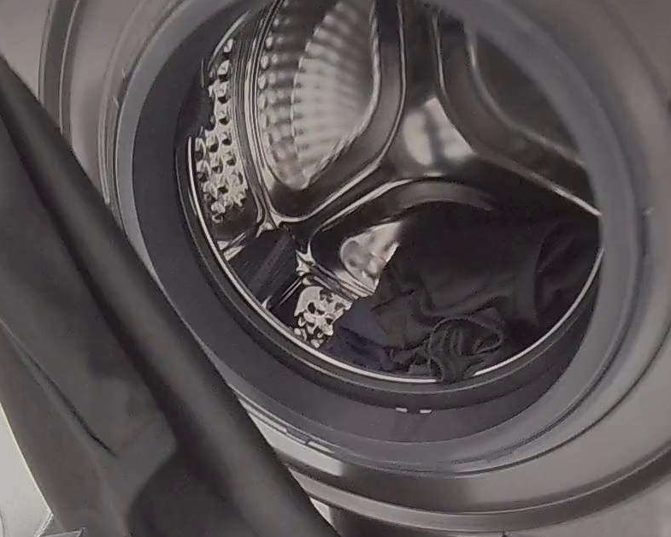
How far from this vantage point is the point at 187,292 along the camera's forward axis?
0.330 m

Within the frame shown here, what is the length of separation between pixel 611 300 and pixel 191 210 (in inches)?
11.80

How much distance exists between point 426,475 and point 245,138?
44.5 cm

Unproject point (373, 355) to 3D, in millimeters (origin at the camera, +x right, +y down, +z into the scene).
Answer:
(39, 87, 447)

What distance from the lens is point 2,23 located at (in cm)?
24.3

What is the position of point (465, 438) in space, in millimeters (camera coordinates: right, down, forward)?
(84, 105, 266)

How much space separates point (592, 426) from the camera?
8.45 inches

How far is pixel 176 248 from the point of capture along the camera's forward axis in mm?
324

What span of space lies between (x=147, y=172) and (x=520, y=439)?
0.290 metres

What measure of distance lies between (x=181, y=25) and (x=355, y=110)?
302 mm

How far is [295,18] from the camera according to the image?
1.508 ft

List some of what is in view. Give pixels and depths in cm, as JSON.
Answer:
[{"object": "clothes", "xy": [467, 302], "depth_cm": 33.4}, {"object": "drum", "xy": [314, 88], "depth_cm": 49.9}]

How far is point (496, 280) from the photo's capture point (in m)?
0.318

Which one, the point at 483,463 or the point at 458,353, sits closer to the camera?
the point at 483,463

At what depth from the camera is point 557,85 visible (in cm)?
15.6

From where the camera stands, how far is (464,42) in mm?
406

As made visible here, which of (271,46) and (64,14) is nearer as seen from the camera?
(64,14)

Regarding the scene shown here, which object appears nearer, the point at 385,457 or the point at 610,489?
the point at 610,489
